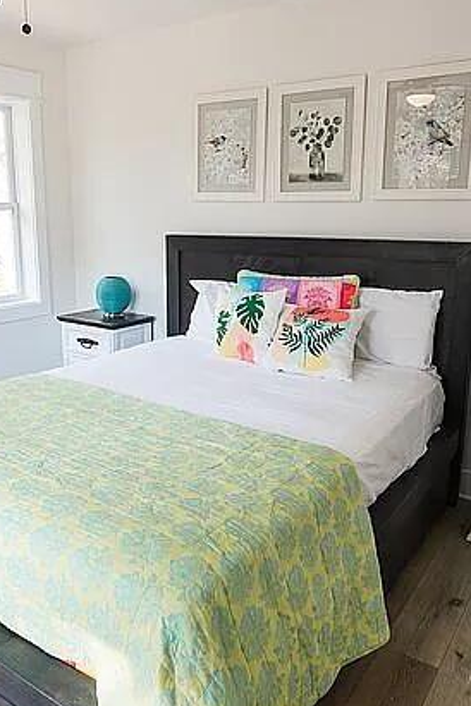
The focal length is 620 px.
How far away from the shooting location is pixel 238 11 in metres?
3.38

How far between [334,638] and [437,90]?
2.45 meters

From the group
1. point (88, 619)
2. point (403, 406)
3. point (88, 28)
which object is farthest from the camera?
point (88, 28)

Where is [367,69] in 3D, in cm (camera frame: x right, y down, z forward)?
(65, -141, 309)

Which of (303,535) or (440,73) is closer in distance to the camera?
(303,535)

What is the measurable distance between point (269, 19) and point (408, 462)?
2.45 metres

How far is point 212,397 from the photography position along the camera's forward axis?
2425 mm

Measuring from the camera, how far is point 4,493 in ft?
5.16

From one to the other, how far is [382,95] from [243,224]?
3.33 ft

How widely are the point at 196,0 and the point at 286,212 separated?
1.20 metres

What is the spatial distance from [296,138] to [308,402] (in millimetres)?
1665

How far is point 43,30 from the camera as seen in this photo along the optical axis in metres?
3.67

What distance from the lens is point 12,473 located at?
1.67 metres

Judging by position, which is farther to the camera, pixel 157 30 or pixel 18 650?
pixel 157 30

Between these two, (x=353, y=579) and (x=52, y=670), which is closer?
(x=52, y=670)

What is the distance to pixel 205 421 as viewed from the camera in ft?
6.95

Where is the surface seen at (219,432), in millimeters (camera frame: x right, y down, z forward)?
(-58, 256, 2022)

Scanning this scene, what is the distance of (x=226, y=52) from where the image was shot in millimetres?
3484

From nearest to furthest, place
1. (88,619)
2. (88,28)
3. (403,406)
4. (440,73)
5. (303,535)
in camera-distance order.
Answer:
1. (88,619)
2. (303,535)
3. (403,406)
4. (440,73)
5. (88,28)

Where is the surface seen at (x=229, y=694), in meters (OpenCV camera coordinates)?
(-0.01, 0.66, 1.20)

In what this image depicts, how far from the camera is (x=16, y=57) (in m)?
3.80

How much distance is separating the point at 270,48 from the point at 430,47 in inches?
33.9

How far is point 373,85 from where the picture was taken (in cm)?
309
